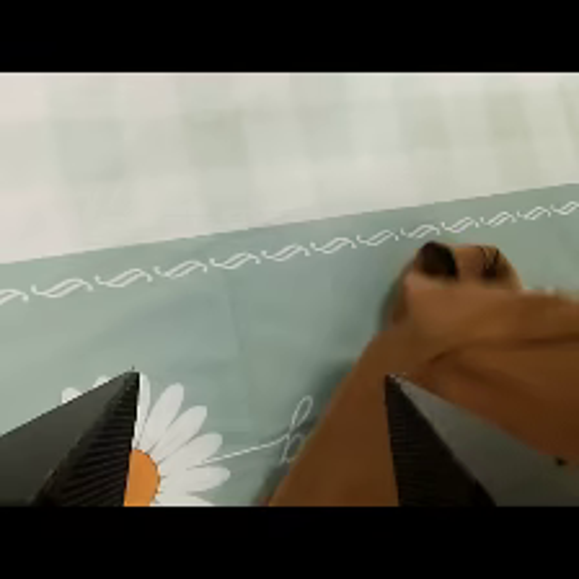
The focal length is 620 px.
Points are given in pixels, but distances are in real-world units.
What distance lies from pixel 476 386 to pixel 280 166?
0.634 feet

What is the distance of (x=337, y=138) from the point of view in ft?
1.368

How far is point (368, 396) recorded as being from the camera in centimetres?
39.0

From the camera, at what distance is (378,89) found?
43.3cm

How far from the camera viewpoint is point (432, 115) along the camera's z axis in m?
0.447

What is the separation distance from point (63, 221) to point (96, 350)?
7.5 centimetres

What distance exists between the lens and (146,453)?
0.348 metres

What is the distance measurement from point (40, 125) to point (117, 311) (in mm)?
114

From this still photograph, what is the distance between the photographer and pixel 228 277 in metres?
0.379

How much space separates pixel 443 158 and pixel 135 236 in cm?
22.9

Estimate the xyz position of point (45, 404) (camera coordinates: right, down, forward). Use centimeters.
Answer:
(-12.1, 5.6, 33.3)

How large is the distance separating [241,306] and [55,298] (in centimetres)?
10.8

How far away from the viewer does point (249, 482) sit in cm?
36.7

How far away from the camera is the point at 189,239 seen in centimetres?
37.3

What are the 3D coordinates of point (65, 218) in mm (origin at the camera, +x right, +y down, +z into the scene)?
(-115, -46, 349)

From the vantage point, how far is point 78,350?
1.125 feet

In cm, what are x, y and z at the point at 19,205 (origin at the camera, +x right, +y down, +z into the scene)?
(-13.8, -5.2, 34.1)

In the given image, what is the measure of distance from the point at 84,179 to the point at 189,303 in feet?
0.306
